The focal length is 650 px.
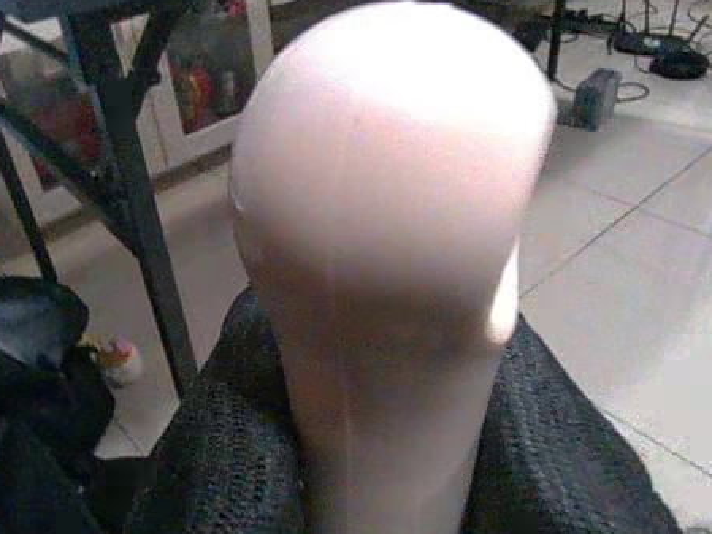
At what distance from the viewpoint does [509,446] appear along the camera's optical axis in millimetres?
63

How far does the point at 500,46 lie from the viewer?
62mm

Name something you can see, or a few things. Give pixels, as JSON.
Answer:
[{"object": "broom handle", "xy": [387, 260]}]

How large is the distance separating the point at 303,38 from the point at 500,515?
50 millimetres

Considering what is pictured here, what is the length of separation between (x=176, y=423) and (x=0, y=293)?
3.220 ft

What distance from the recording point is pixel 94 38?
0.43 m

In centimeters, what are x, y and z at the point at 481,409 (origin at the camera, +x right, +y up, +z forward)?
(1.1, -1.3, 6.0)

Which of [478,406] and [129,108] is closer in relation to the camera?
[478,406]

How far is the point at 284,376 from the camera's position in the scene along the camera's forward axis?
6.2 cm

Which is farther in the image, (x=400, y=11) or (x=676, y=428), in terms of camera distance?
(x=676, y=428)

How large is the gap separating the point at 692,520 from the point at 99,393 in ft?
2.55

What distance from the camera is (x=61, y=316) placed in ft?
2.94

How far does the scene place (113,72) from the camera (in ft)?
1.52

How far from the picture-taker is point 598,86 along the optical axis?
1.53 m

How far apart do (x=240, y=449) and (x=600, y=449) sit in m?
0.03

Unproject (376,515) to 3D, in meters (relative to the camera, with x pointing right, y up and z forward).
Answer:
(0.002, -0.024, 0.064)

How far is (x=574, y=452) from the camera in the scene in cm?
6.2
